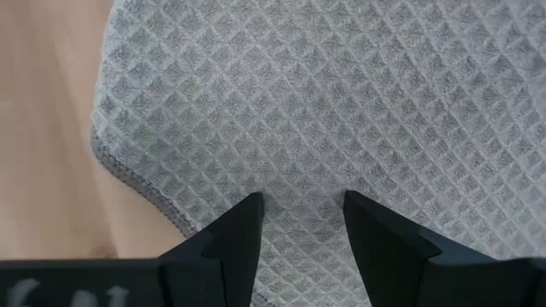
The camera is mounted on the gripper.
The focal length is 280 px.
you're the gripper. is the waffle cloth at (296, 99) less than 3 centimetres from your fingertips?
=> No
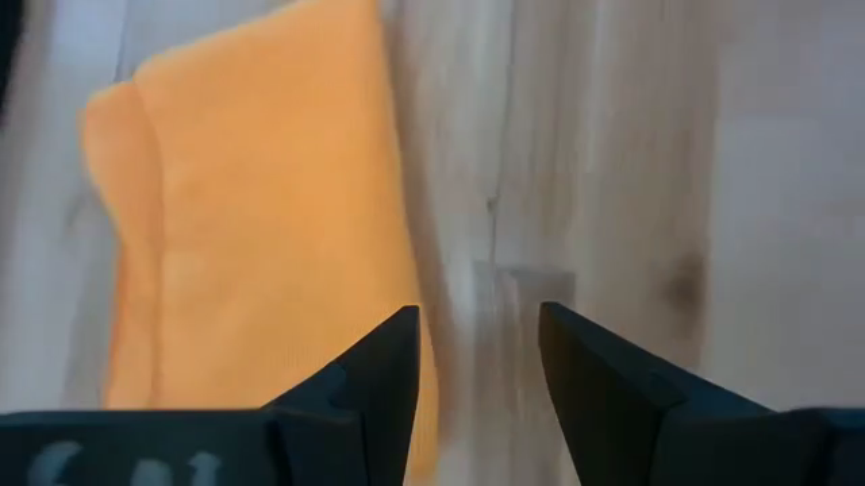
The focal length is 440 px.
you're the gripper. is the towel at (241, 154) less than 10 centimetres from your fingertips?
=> No
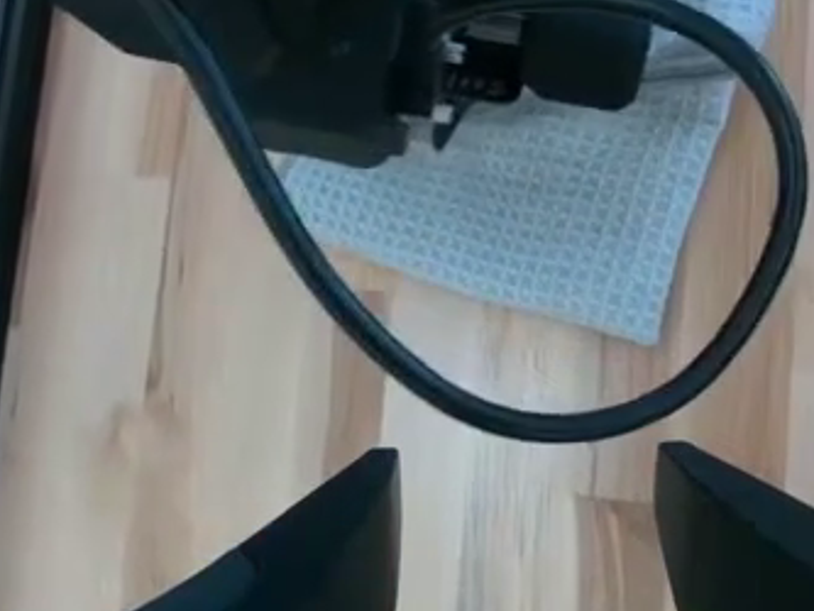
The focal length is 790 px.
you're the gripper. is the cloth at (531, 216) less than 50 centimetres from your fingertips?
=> Yes
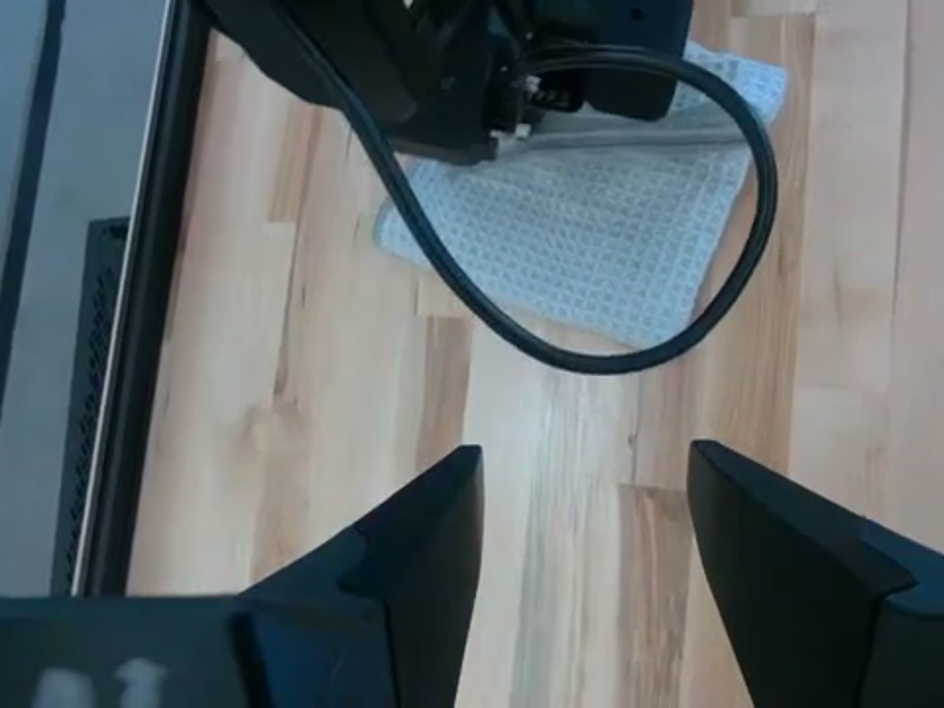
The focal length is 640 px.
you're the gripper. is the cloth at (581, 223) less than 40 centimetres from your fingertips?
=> Yes
